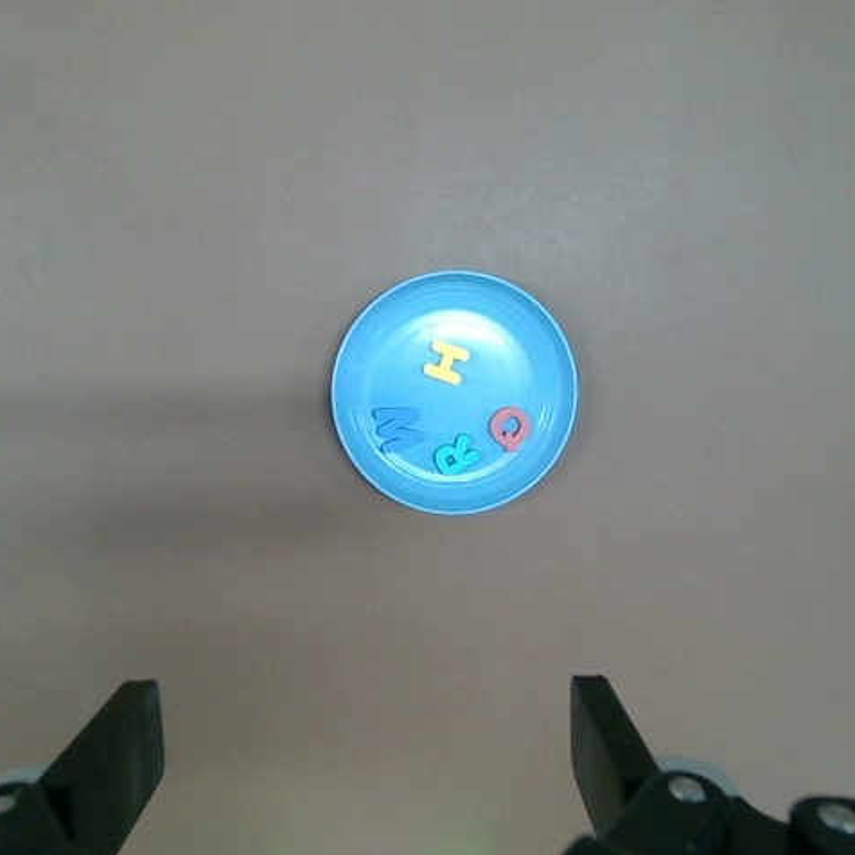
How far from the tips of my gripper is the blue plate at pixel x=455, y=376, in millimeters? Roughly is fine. 426 mm.
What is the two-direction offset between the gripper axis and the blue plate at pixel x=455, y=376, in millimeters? Right by 49 mm, up by 59 mm.
